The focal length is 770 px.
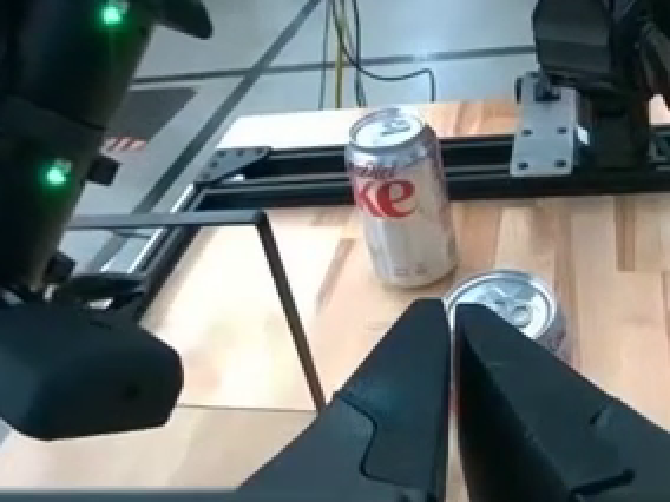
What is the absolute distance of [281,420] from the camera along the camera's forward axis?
43.5cm

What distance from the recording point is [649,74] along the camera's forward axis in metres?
0.540

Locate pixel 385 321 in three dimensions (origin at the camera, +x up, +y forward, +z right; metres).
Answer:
(-0.049, 0.544, 0.036)

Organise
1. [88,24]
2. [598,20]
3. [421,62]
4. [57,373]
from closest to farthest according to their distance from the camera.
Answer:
1. [57,373]
2. [88,24]
3. [598,20]
4. [421,62]

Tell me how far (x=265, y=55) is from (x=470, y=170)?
109.18 inches

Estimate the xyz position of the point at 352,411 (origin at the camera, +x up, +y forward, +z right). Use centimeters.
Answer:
(-1.5, 7.2, 0.2)

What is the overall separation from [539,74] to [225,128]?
2.188 meters

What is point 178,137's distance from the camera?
281.8 centimetres

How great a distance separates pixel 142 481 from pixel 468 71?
2.492 m

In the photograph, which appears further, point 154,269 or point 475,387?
point 154,269

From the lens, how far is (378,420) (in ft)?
0.229

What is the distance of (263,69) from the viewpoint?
3161 mm

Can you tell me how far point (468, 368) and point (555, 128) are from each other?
0.602 meters

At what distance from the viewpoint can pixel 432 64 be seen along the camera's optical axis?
2.829m

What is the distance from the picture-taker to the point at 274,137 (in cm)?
79.3

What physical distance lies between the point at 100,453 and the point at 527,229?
0.342m

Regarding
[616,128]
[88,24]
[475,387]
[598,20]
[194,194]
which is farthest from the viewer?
[194,194]

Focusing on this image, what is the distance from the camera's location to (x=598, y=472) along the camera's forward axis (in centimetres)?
6.0

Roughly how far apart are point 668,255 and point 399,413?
513mm

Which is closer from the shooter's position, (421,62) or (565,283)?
(565,283)

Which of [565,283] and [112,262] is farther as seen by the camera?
[112,262]

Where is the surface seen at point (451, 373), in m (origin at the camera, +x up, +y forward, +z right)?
(-0.013, 0.085, 0.013)

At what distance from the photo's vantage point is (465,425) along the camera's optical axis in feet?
0.300
